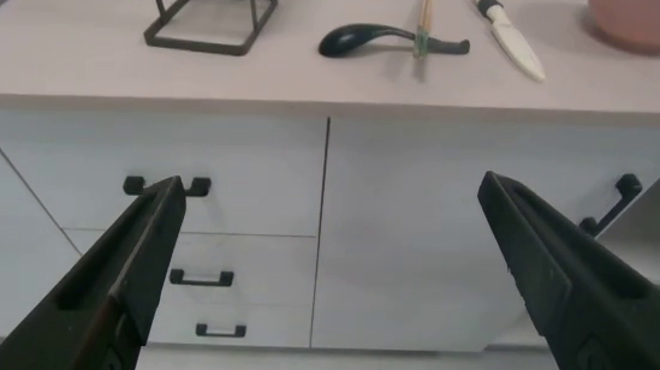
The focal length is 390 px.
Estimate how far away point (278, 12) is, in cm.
49.1
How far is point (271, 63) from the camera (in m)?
0.405
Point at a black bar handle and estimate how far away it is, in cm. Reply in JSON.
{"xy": [628, 184], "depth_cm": 45.6}
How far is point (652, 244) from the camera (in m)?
0.777
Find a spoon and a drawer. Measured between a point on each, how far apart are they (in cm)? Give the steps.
Spoon: pixel (348, 37), depth ~ 41.1 cm
Drawer: pixel (75, 151), depth ~ 44.0 cm
Offset in the image plane ~ 32.5 cm
Depth offset = 44.0 - 41.1 = 2.9 cm
Total distance = sqrt(offset in the image plane**2 + depth offset**2) = sqrt(32.5**2 + 2.9**2) = 32.6 cm
